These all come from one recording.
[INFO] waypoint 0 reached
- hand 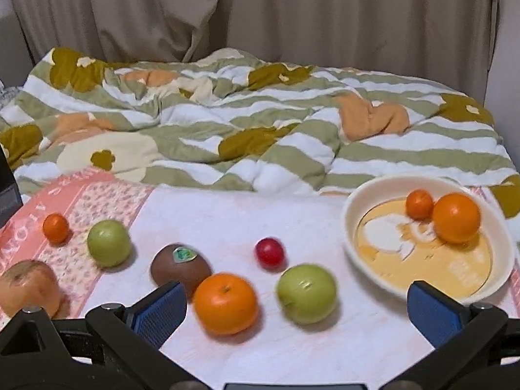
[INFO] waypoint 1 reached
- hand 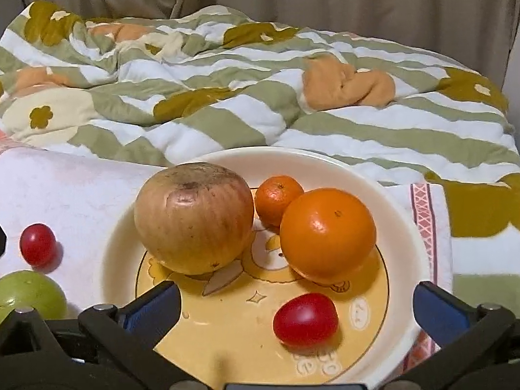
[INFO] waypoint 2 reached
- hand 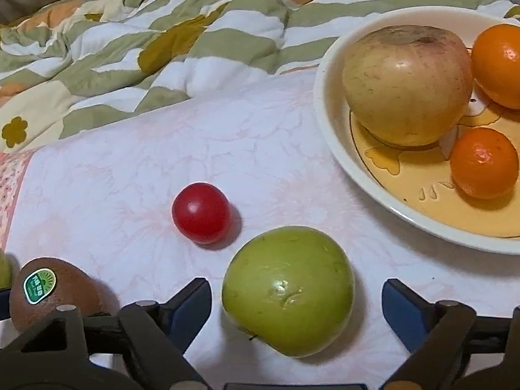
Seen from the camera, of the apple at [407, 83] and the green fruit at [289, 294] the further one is the apple.
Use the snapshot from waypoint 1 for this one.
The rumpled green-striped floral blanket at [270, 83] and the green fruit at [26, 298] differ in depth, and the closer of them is the green fruit.
